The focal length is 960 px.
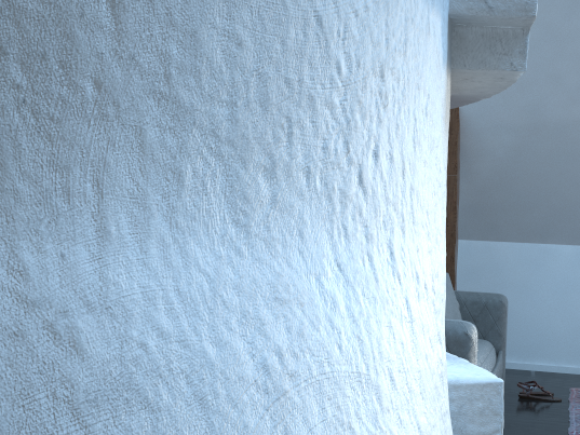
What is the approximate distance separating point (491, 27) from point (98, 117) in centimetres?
115

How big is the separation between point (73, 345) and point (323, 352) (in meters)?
0.40

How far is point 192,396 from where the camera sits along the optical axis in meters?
1.18

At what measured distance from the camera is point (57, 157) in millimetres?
1207

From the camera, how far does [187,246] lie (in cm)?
129

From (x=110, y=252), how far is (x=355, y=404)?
0.45 meters

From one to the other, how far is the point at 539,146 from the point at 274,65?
17.8 feet

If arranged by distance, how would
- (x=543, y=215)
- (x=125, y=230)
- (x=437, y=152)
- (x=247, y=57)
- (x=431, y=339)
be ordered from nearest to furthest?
1. (x=125, y=230)
2. (x=247, y=57)
3. (x=431, y=339)
4. (x=437, y=152)
5. (x=543, y=215)

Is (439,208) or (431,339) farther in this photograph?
(439,208)

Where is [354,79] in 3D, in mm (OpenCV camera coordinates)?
(107, -228, 1572)

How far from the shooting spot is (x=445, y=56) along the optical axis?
6.53 ft

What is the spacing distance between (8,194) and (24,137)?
2.9 inches

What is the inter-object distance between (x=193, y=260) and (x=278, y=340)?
6.4 inches

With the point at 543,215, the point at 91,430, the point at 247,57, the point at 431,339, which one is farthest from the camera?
the point at 543,215

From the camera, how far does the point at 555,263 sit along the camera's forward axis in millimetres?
7074

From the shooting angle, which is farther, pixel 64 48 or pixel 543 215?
pixel 543 215

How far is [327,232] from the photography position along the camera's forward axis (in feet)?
4.92

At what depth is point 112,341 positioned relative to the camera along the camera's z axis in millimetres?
1156

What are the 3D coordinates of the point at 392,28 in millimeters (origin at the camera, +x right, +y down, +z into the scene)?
(181, -333, 1676)

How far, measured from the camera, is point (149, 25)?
1.28 meters

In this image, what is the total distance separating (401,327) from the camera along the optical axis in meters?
1.63

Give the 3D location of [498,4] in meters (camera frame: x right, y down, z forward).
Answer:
(0.44, -0.45, 2.01)

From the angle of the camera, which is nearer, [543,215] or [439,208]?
[439,208]
